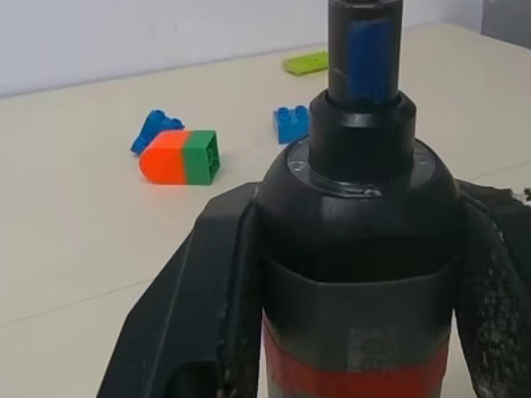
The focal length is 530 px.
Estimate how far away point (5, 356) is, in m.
0.24
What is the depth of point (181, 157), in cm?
36.9
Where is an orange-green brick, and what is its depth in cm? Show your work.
Position in the image: (181, 157)
Edges: (140, 157), (218, 157)
Apparent size = 218 - 140 = 78 px
Actual size ≈ 5.5 cm
Distance = focal length · actual size / apparent size = 530 · 5.5 / 78 = 37.4 cm
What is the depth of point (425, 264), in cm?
7.7
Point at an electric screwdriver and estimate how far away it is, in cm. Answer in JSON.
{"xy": [358, 226], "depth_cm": 7.4}
